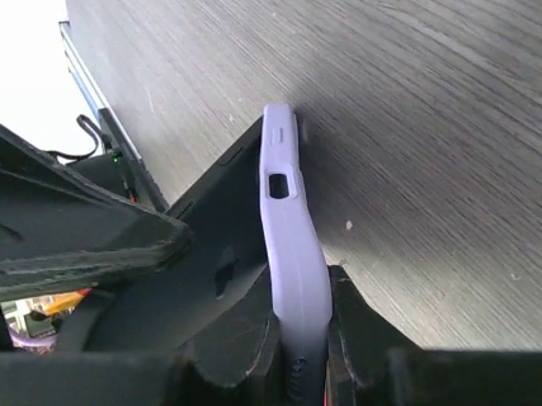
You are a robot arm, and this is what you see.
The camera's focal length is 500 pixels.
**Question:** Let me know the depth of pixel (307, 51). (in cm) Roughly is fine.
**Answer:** 20 cm

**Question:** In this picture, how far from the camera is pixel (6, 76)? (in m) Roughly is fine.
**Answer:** 0.76 m

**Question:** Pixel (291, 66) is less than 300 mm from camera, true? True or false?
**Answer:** true

